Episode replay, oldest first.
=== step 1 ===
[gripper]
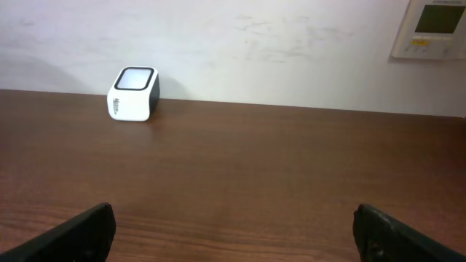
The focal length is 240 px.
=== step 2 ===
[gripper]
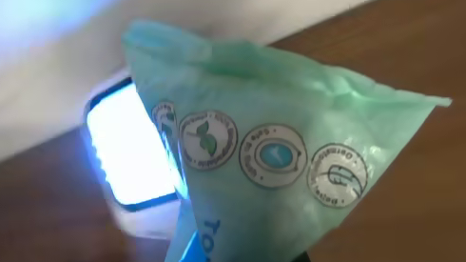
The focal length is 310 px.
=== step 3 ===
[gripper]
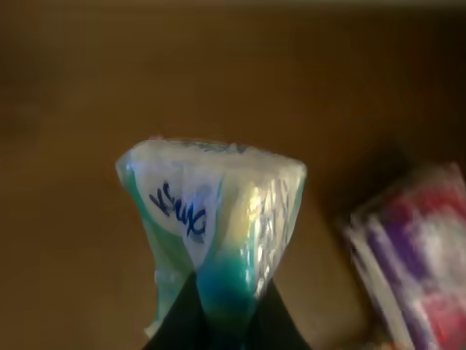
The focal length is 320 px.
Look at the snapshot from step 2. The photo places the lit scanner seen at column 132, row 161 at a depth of 21.7 cm.
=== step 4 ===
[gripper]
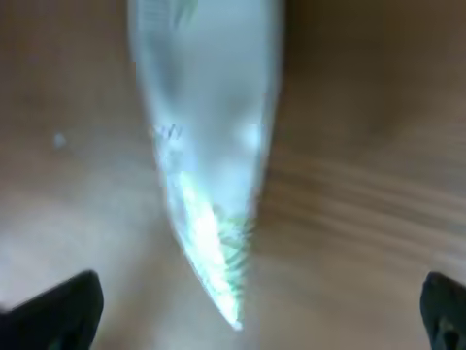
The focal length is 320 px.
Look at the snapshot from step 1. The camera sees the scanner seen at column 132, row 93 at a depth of 49.7 cm.
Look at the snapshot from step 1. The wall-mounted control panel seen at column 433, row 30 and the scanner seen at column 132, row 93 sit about 64.6 cm from each other.
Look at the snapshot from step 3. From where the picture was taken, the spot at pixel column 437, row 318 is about 26.7 cm away.
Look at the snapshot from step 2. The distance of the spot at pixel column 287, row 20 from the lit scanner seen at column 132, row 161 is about 15.6 cm.
